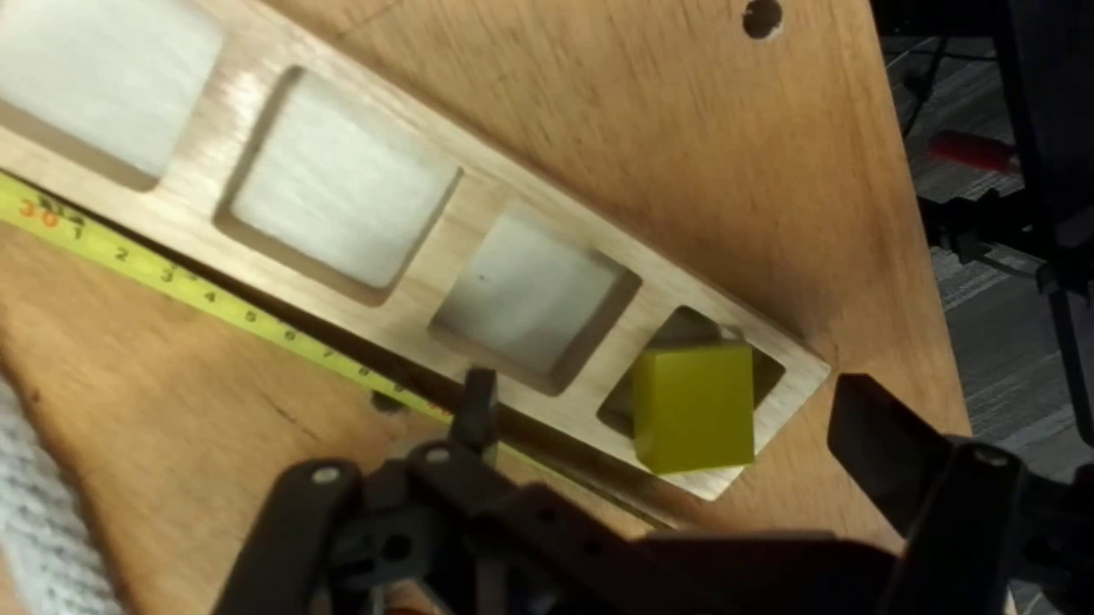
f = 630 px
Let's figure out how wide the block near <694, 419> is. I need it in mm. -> About 30 mm across.
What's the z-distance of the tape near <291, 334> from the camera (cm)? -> About 15.4 cm.
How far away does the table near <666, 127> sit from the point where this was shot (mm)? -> Roughly 151 mm from the viewpoint.
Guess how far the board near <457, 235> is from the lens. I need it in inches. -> About 5.5 in from the camera.
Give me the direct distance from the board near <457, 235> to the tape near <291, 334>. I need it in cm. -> Just about 5.0 cm.
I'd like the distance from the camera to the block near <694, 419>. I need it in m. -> It's roughly 0.158 m from the lens.
